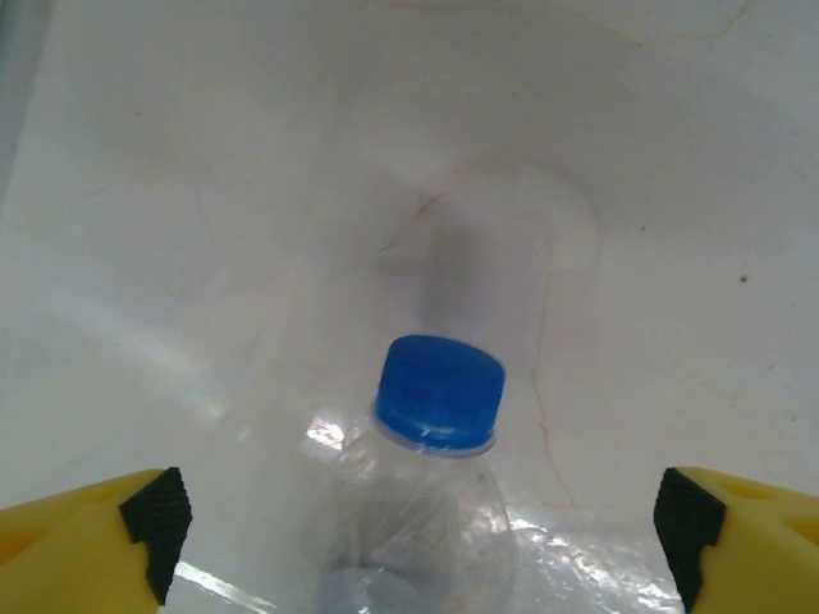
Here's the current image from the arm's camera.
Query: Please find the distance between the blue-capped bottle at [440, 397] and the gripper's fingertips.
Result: 2.6 cm.
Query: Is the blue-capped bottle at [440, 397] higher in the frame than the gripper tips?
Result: Yes.
